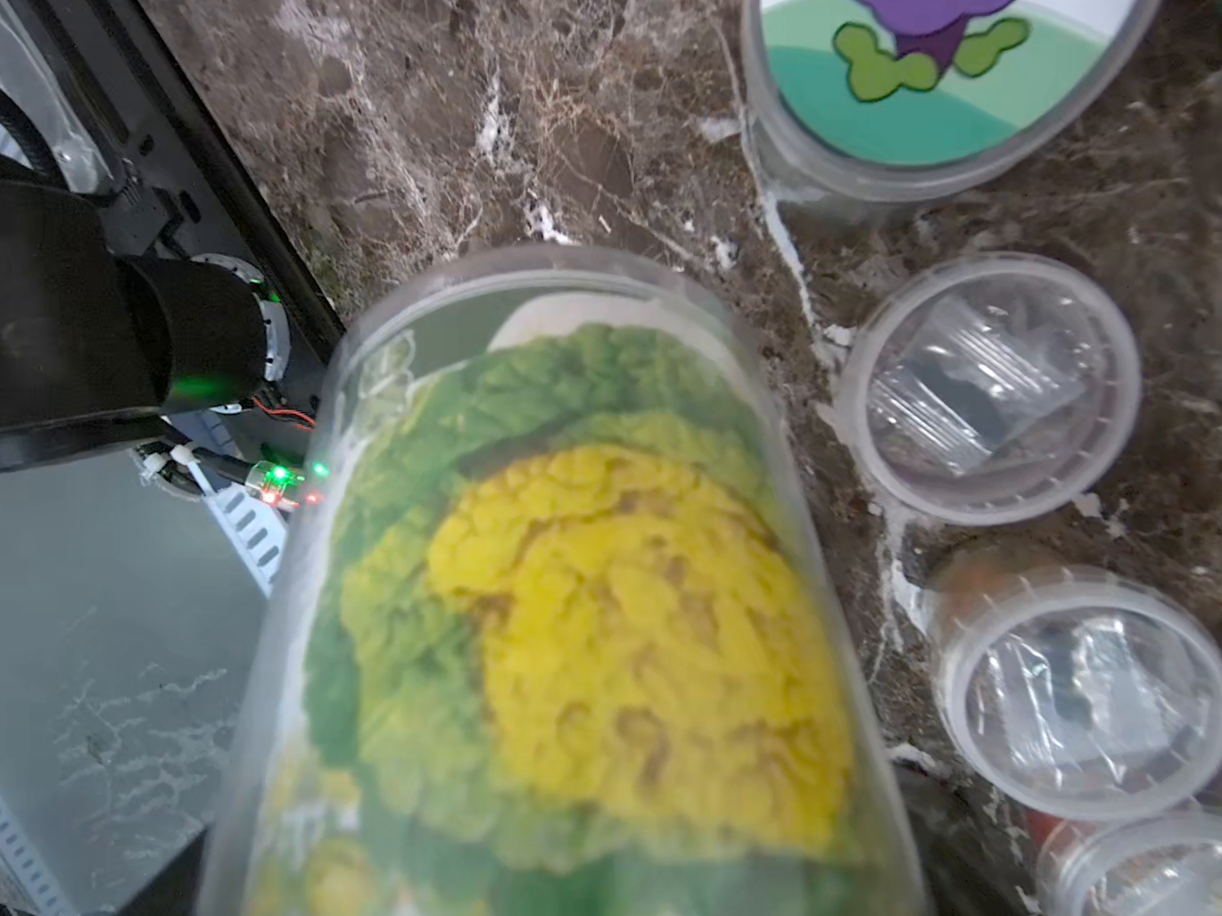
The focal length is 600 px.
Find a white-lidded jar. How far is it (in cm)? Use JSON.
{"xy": [991, 381], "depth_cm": 16.3}
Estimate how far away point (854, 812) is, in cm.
6.0
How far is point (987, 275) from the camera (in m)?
0.154
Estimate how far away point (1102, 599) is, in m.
0.161
